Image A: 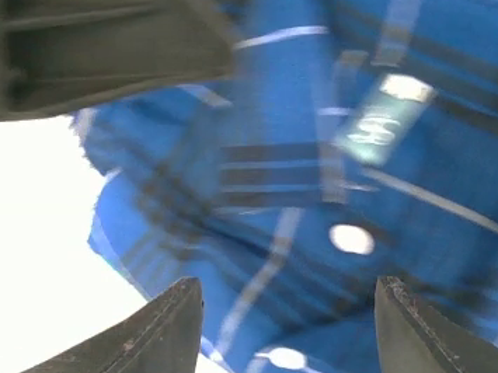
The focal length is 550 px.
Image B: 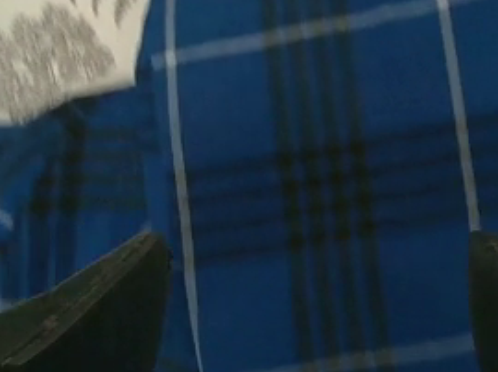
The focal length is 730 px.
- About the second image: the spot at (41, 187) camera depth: 32.0 centimeters
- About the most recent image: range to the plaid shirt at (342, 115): 25.9 centimeters
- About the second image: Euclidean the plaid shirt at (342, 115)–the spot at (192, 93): 5.6 centimeters
